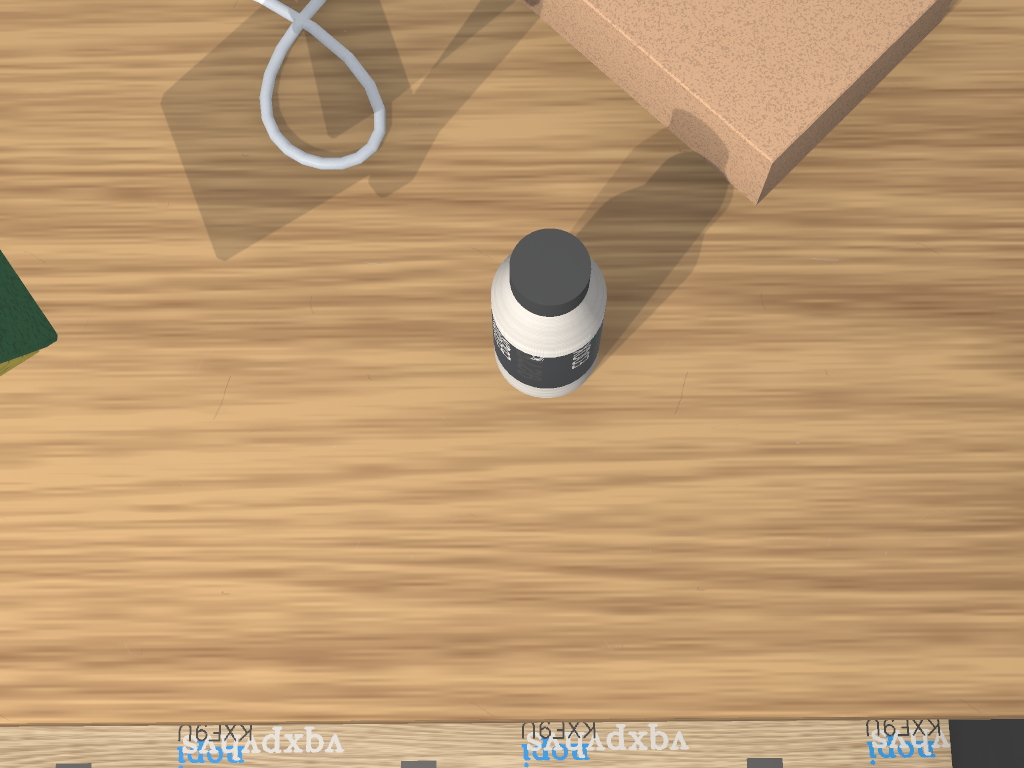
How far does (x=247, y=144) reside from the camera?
0.67 metres

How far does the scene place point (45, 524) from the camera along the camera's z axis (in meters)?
0.62

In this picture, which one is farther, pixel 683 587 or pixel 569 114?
pixel 569 114

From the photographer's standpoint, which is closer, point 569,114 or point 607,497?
point 607,497

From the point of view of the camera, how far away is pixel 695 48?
0.63m

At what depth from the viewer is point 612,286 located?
0.65 m

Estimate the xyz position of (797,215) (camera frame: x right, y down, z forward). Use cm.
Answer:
(12.6, -7.4, 65.8)

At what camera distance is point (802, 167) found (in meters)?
0.67

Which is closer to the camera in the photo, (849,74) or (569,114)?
(849,74)

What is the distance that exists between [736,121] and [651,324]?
3.66 inches

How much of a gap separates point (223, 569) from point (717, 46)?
300mm

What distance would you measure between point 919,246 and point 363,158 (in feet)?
0.81

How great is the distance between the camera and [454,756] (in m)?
1.47

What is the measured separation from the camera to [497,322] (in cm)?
57.6

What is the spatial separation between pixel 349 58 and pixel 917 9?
0.816 feet

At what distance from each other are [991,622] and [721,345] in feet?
0.52

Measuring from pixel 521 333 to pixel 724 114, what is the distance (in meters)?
0.14

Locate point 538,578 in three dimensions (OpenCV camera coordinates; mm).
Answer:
(11, 80, 616)

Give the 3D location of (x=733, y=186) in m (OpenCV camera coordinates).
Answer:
(0.098, -0.087, 0.662)

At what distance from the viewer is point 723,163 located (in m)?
0.65

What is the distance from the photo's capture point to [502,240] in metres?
0.66
